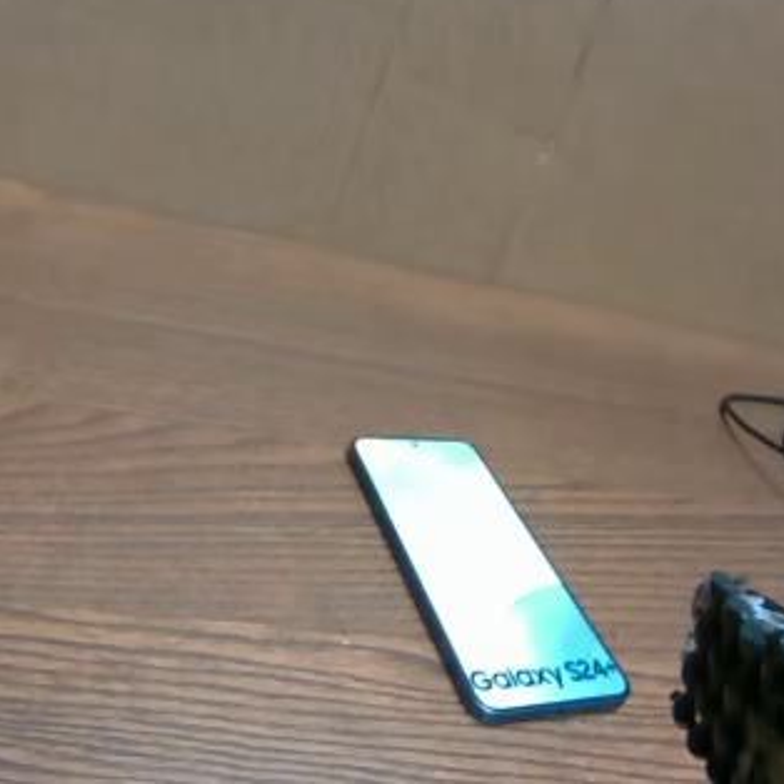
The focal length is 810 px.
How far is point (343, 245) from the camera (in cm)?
64.9
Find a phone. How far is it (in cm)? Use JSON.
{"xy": [523, 647], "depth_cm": 32.8}
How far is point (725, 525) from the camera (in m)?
0.467
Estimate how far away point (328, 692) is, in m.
0.294
